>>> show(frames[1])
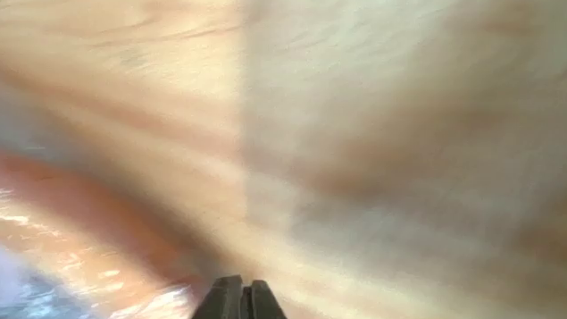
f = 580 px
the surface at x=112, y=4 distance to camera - 141mm
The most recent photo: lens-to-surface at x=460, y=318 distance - 148mm
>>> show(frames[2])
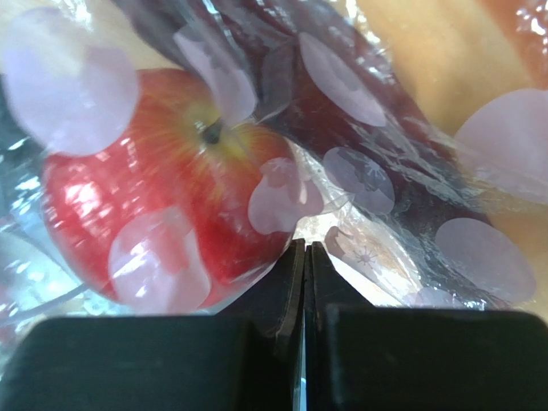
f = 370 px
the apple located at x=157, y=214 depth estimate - 99mm
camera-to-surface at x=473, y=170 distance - 105mm
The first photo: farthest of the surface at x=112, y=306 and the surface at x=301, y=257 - the surface at x=112, y=306
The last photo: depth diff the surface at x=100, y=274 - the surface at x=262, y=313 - 20mm
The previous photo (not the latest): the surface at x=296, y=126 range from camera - 136mm
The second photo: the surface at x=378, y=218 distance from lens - 136mm
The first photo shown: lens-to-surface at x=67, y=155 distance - 191mm
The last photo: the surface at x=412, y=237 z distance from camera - 135mm
